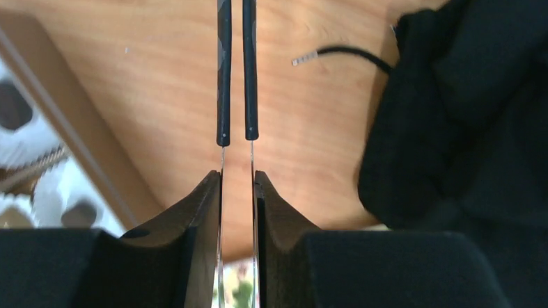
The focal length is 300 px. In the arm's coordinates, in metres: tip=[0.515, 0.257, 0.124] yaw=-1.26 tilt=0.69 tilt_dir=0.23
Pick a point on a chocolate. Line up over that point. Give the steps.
Chocolate: at (5, 106)
Spot straight below the gripper: (235, 143)
Error right in the picture ≈ -0.160 m
Error up in the picture ≈ 0.032 m
Picture right, in the arm's axes = (cos(yaw), sin(yaw)) = (cos(-1.26), sin(-1.26)) = (0.306, -0.952)
Picture up, in the arm's axes = (-sin(yaw), cos(yaw)) = (0.952, 0.306)
Move = error right × picture right + error up × picture up = -0.160 × (0.306, -0.952) + 0.032 × (0.952, 0.306) = (-0.018, 0.162) m
New position = tip + move = (0.515, 0.257) + (-0.018, 0.162) = (0.497, 0.419) m
Distance to move = √((-0.018)² + 0.162²) = 0.163 m
Lined up already (within 0.02 m)? 0.163 ≥ 0.02, so no
